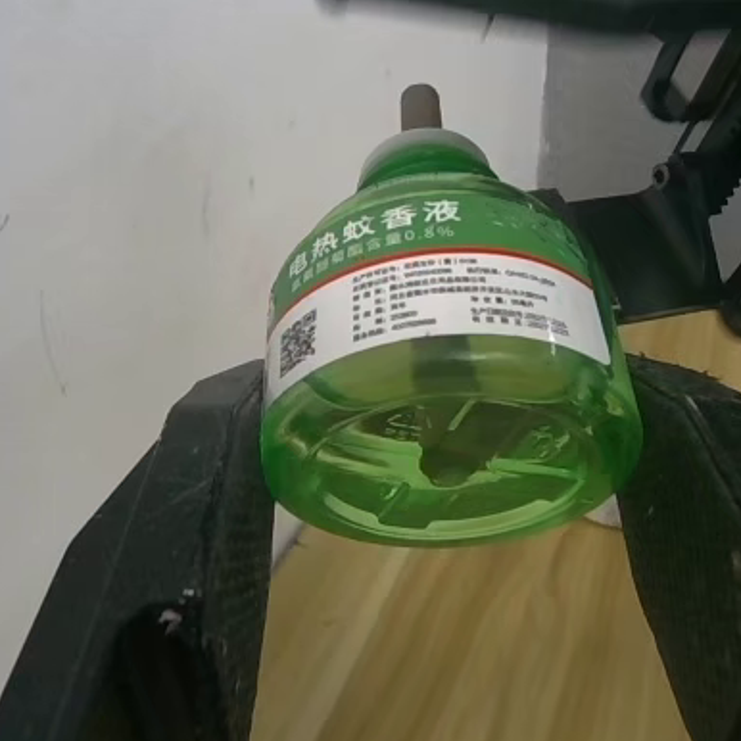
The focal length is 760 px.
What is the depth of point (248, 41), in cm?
25.0
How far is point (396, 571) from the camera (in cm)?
34.2
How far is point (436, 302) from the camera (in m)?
0.068
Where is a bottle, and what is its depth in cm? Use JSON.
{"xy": [436, 367], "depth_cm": 6.7}
